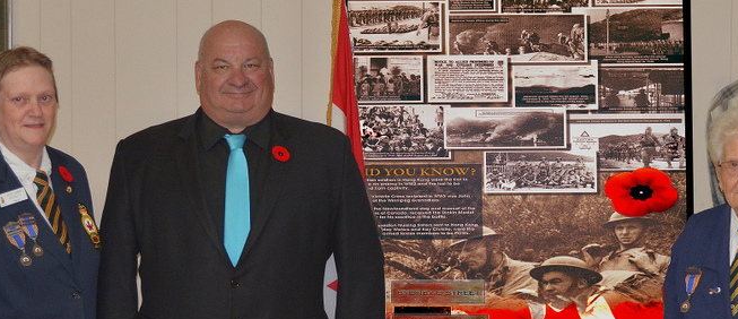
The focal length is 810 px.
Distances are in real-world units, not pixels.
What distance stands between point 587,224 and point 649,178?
33 centimetres

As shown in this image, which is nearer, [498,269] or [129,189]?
[129,189]

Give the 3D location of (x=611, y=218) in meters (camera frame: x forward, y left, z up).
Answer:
(3.35, -1.03, -0.25)

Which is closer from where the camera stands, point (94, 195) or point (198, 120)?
point (198, 120)

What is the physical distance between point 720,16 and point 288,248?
2147 mm

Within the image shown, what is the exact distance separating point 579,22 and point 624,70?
0.28 metres

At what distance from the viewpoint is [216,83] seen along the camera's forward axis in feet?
8.64

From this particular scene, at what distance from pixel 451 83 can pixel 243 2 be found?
968 millimetres

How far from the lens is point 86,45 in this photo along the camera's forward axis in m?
3.64

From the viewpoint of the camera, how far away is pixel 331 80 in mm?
3314

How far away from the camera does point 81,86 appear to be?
11.9ft

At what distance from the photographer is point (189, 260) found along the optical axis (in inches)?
98.5

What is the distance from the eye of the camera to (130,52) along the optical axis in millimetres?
3624

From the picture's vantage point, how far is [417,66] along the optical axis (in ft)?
11.4

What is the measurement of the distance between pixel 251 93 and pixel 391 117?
95 centimetres

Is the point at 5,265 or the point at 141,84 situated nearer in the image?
the point at 5,265

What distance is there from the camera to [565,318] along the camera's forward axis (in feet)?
11.0

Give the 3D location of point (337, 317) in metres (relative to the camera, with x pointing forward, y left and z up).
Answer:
(2.62, 0.10, -0.51)

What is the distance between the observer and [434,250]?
3.42 m

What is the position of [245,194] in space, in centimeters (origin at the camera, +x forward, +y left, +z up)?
(258, 39, -11)

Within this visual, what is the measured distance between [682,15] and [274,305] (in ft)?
7.01
